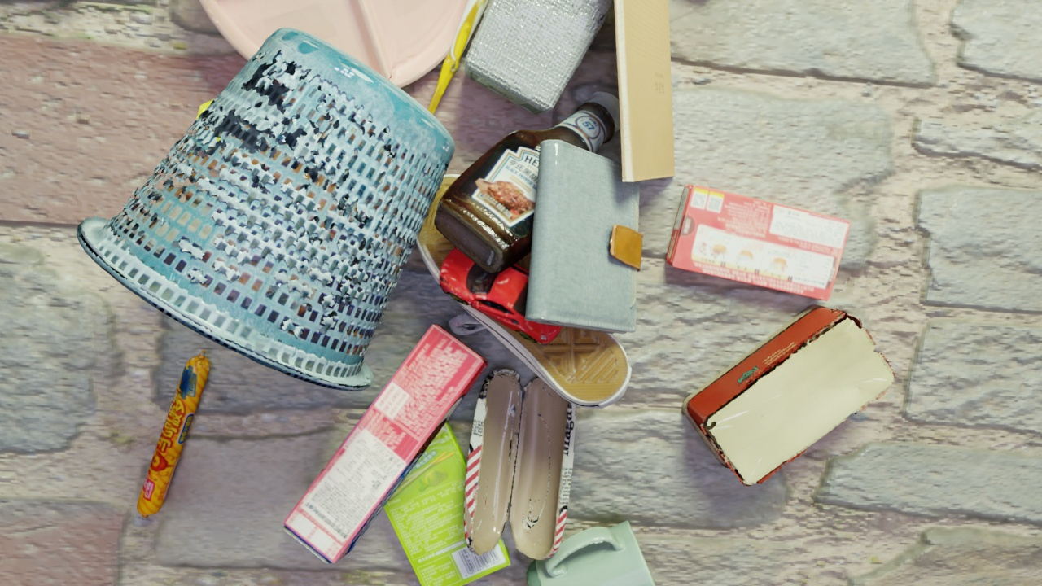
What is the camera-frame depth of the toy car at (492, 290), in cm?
57.5
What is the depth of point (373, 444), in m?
0.60
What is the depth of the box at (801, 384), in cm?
67.2
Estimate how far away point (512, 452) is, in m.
0.61
